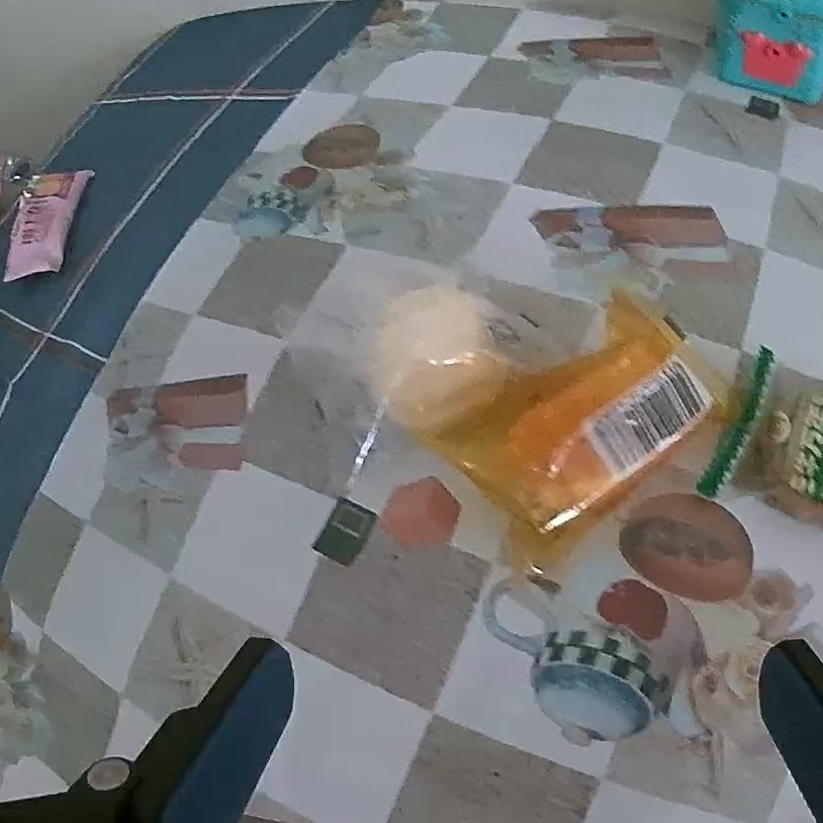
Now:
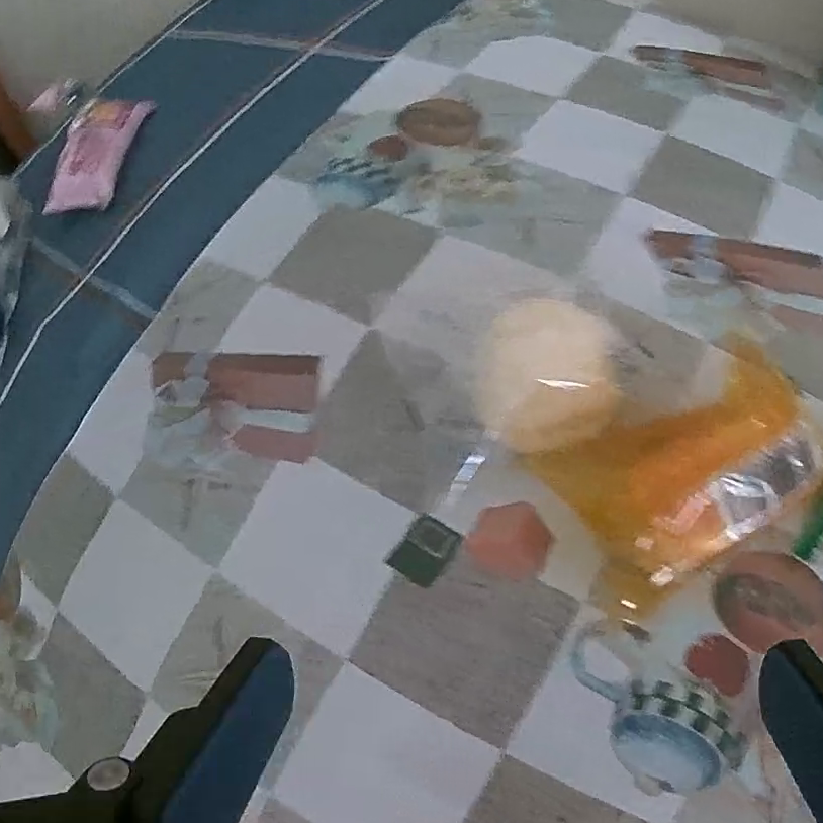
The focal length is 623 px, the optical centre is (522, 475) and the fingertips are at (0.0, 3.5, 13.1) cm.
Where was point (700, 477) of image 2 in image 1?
[574, 425]
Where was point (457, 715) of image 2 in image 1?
[387, 681]
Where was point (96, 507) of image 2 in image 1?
[69, 535]
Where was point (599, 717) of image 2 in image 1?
[519, 671]
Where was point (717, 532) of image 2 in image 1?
[600, 475]
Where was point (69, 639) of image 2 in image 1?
[55, 657]
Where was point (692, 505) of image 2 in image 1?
[568, 452]
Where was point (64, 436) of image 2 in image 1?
[37, 477]
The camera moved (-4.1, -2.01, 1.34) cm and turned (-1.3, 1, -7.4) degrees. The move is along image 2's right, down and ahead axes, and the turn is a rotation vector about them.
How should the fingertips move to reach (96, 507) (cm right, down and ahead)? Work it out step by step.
In image 1: (69, 535)
Lens distortion: too large to triangulate
Depth ≈ 23.7 cm
Right of the camera ≈ -19.6 cm
Down from the camera ≈ 1.4 cm
From the fingertips = (right, down, depth) − fingertips = (-19.6, 1.4, 23.7) − (0.0, 3.5, 13.1) = (-19.6, -2.1, 10.6) cm
Would the fingertips close on that exact spot? no
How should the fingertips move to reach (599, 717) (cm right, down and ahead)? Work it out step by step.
In image 1: (519, 671)
Lens distortion: small
With the camera's turn undone = (519, 671) rotated by (1.3, -1, 7.4) degrees = (484, 653)
Shift in x = 484 − 599 = -115 px
Pixels from centre = 484 − 522 = -38 px
Depth = (focal length × move right − pixels from centre × move ahead) ÷ shift = (623 × (-4.1) − (-38) × 1.34) ÷ (-115) = (-2554.3 − (-50.92)) ÷ (-115) = -2503.38 ÷ (-115) = 21.8 cm
Right of the camera ≈ 2.8 cm
Down from the camera ≈ 8.9 cm
From the fingertips = (right, down, depth) − fingertips = (2.8, 8.9, 21.8) − (0.0, 3.5, 13.1) = (2.8, 5.4, 8.7) cm
Would the fingertips close on that exact spot? no
